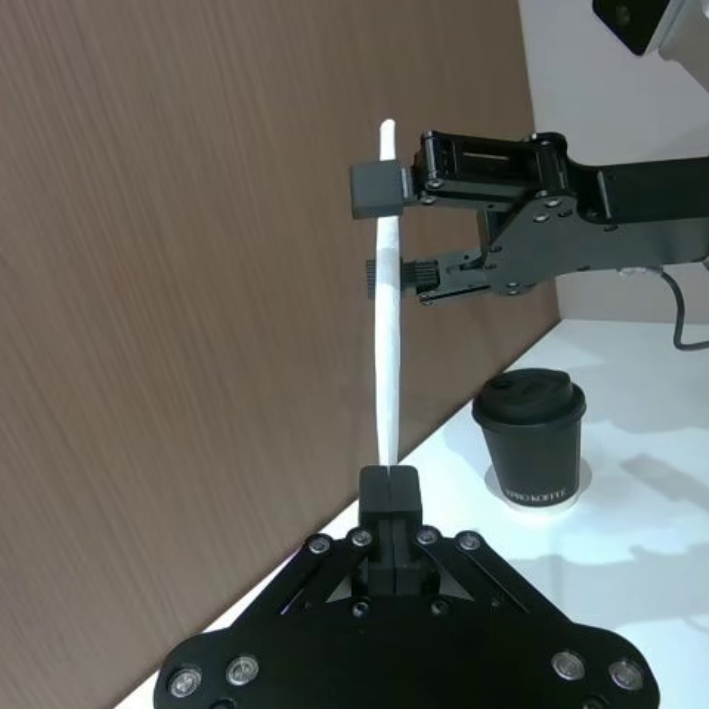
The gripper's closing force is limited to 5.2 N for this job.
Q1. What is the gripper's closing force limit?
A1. 5.2 N

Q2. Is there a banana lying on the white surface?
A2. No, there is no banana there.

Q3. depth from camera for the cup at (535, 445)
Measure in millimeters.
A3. The cup at (535, 445) lies at roughly 448 mm from the camera.

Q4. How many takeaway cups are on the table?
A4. Just one

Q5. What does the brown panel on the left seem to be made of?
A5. Wood or wood-effect laminate

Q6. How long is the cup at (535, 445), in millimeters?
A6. At its longest, the cup at (535, 445) measures roughly 114 mm.

